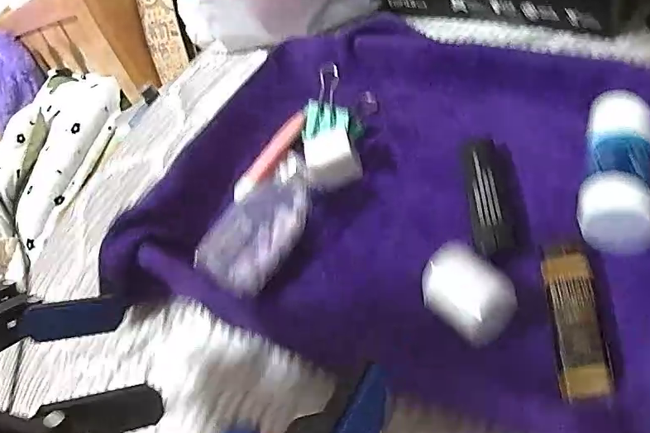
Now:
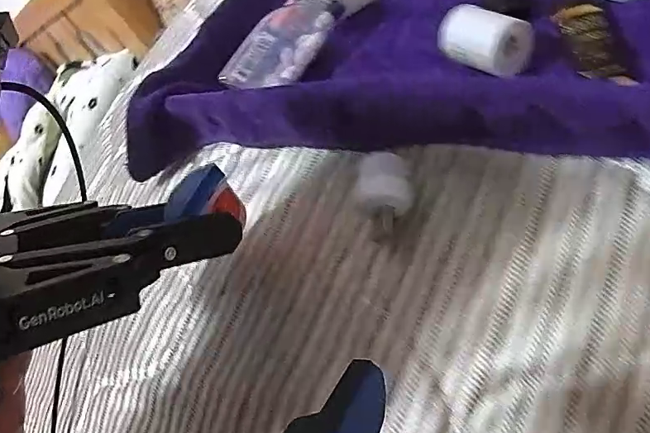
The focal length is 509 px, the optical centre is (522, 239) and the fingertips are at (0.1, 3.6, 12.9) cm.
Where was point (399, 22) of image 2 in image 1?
[383, 223]
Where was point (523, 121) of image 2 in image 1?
[495, 399]
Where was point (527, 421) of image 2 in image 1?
out of view
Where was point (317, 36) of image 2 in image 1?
[295, 221]
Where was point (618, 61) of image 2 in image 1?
[599, 346]
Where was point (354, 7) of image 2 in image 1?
[336, 184]
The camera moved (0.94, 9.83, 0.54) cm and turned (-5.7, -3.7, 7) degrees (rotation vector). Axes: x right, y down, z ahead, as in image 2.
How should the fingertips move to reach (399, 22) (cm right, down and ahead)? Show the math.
Same point in image 1: (383, 223)
Lens distortion: too large to triangulate
Depth by eye ≈ 27.7 cm
Right of the camera ≈ -7.3 cm
Down from the camera ≈ -12.9 cm
Offset = (right, down, depth) − fingertips = (-7.3, -12.9, 27.7) − (0.1, 3.6, 12.9) = (-7.4, -16.5, 14.8) cm
Between the fingers? no
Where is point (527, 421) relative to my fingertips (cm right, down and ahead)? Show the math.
Same point in image 1: out of view, so can't triangulate
Depth by eye ≈ 16.0 cm
Right of the camera ≈ 0.2 cm
Down from the camera ≈ 6.0 cm
Offset = (right, down, depth) − fingertips = (0.2, 6.0, 16.0) − (0.1, 3.6, 12.9) = (0.1, 2.4, 3.1) cm
Between the fingers? no
